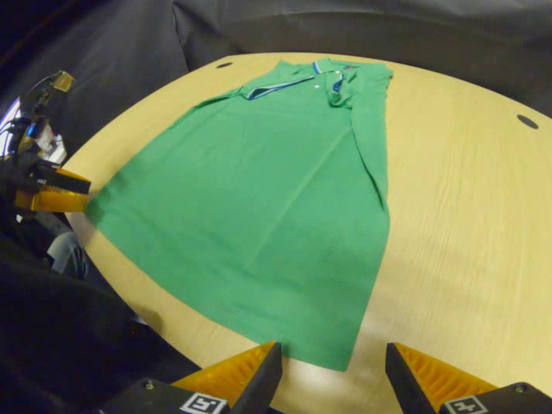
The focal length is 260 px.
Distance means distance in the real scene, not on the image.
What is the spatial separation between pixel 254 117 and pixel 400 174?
0.736 ft

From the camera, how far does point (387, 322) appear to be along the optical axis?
13.8cm

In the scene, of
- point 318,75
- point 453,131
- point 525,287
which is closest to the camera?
point 525,287

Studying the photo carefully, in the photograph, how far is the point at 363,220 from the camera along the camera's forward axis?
19.6 cm

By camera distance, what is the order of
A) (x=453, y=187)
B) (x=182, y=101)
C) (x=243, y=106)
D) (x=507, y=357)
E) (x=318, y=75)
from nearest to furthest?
(x=507, y=357) → (x=453, y=187) → (x=243, y=106) → (x=318, y=75) → (x=182, y=101)

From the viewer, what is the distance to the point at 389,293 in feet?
0.497

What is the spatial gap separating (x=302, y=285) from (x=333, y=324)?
0.040 metres

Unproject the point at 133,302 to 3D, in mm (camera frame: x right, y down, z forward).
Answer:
(-145, 93, 192)

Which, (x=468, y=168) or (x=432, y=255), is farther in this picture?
(x=468, y=168)

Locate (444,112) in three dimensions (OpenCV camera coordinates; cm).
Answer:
(24.5, -18.2, 29.3)

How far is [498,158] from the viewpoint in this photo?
0.702ft

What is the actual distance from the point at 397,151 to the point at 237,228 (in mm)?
193

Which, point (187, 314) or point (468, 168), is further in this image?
point (468, 168)

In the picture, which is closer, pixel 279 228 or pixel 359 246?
pixel 359 246

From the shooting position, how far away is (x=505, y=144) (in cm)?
23.0

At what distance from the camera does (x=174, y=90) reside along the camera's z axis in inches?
22.99

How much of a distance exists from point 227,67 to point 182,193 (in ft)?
1.960

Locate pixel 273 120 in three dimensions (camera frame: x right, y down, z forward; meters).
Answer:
(-0.009, -0.135, 0.323)

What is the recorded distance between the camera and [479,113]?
289 mm

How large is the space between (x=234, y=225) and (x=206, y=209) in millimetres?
42

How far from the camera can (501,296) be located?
121mm

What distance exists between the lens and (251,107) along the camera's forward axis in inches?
14.28

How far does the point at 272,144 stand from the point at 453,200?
20.9cm
